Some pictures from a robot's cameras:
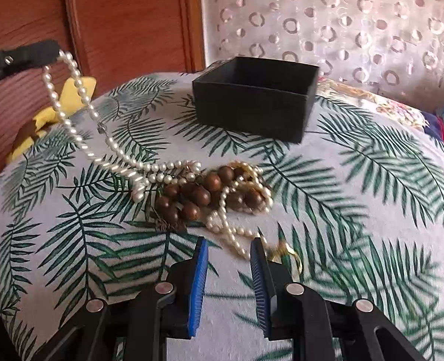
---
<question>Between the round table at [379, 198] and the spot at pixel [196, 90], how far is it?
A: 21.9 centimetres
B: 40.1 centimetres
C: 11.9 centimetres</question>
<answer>A</answer>
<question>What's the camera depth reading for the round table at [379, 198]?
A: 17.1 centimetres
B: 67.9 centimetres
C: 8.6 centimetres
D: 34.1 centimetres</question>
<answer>A</answer>
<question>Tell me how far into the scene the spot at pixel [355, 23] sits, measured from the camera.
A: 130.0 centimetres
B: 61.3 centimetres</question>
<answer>A</answer>
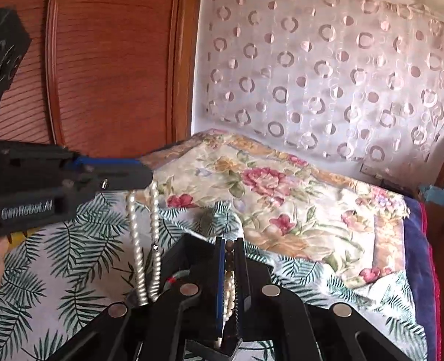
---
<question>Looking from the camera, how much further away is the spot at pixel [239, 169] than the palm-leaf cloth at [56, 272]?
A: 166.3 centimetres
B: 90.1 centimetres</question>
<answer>B</answer>
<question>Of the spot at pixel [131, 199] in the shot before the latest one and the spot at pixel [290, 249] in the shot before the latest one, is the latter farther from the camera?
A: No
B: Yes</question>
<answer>A</answer>
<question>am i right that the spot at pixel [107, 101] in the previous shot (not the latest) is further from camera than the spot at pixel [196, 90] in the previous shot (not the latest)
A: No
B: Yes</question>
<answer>B</answer>
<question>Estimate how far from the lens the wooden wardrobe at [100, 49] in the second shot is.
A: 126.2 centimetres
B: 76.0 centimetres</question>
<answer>B</answer>
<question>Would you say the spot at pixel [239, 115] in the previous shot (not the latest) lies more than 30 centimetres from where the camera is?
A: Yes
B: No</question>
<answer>B</answer>
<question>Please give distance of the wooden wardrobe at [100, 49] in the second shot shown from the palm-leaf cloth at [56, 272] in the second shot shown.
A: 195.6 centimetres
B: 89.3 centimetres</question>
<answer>B</answer>
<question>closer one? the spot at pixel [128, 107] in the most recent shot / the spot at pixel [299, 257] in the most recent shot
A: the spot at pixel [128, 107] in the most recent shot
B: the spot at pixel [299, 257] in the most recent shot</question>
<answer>B</answer>
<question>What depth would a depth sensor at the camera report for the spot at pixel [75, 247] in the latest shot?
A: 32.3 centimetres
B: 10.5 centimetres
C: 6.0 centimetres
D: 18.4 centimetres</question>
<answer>A</answer>
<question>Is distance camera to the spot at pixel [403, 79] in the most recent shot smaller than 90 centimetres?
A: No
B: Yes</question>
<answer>A</answer>
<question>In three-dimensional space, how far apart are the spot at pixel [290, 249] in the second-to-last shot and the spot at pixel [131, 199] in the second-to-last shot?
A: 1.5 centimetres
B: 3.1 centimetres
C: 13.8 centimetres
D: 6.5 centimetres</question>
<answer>C</answer>
